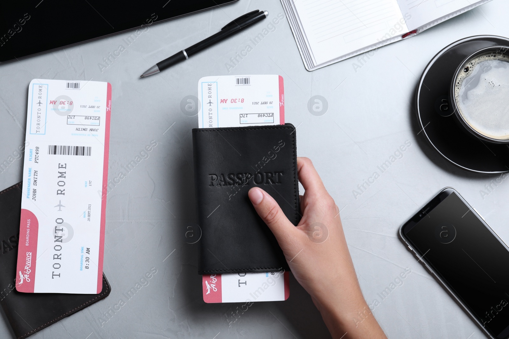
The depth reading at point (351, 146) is 15.4 inches.
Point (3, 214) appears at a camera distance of 14.3 inches.
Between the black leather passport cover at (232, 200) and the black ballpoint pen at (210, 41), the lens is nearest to the black leather passport cover.
